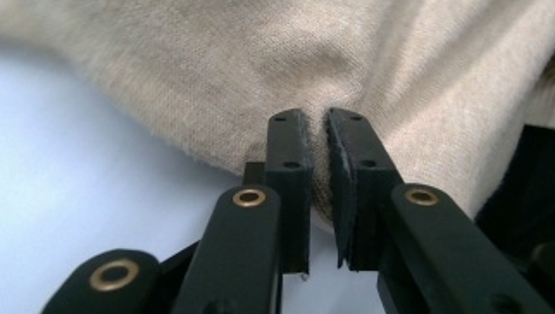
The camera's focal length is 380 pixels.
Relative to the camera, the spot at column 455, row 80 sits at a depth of 13.4 cm.
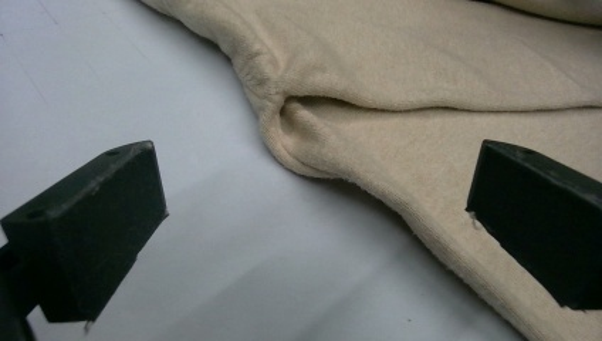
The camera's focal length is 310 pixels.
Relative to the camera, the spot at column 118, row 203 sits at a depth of 6.7 cm.
